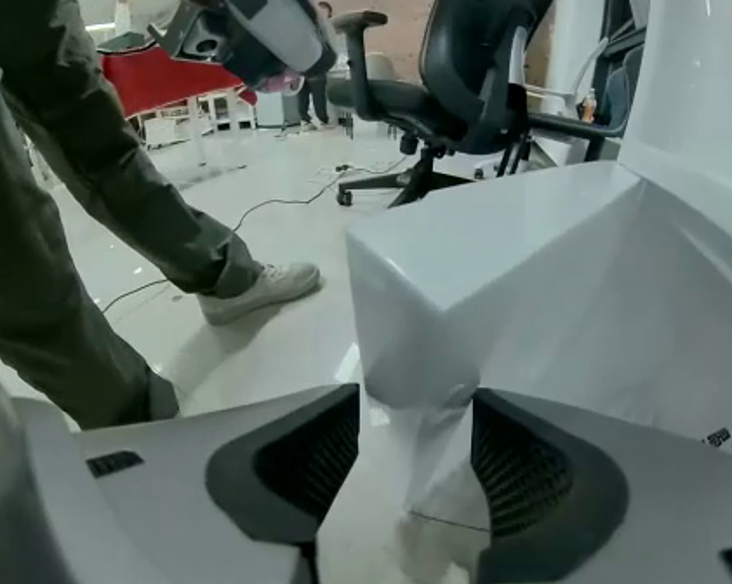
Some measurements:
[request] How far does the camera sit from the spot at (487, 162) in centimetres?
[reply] 138.7
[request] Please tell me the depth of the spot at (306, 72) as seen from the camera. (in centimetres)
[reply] 13.0
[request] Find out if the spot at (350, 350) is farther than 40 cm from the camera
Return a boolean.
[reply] true
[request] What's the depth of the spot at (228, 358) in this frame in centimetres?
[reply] 53.0
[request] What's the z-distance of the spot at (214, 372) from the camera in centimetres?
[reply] 50.7
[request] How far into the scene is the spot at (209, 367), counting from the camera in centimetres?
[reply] 51.6
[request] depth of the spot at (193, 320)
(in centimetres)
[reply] 61.4
